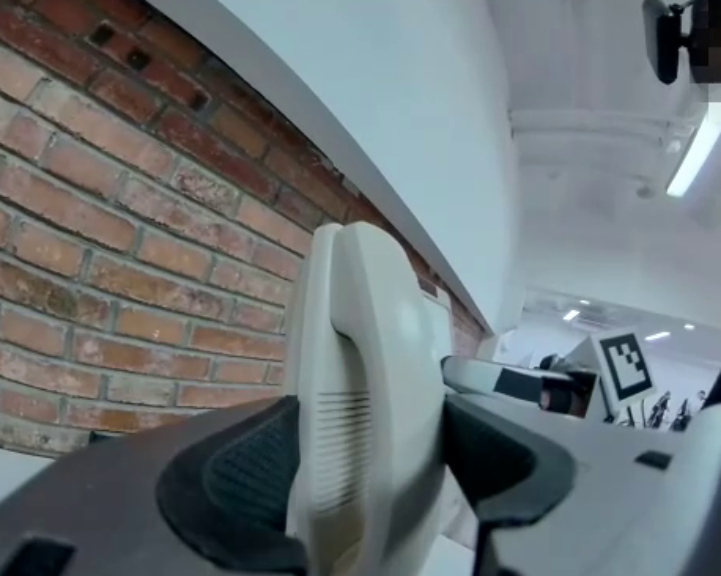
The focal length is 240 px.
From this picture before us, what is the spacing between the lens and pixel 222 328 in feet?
1.33

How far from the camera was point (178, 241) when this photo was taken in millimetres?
322

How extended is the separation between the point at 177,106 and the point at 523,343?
6737mm

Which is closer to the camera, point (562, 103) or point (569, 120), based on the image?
point (569, 120)

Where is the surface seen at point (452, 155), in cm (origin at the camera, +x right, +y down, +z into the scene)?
(29.4, -42.9, 67.3)

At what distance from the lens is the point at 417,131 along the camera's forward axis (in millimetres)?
500

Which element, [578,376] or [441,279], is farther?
[441,279]

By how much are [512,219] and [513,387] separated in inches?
91.12

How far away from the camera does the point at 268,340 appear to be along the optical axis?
0.49m

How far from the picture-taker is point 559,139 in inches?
50.38

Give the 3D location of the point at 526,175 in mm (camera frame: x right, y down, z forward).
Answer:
(1833, -1247, 2146)

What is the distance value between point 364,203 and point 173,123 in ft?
1.51

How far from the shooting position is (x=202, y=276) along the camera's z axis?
14.26 inches

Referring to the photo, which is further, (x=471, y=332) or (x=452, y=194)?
(x=471, y=332)

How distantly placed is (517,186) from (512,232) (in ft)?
1.53

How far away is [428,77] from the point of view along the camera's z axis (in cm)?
49.0

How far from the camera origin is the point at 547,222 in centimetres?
253.2

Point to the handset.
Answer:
(359, 414)
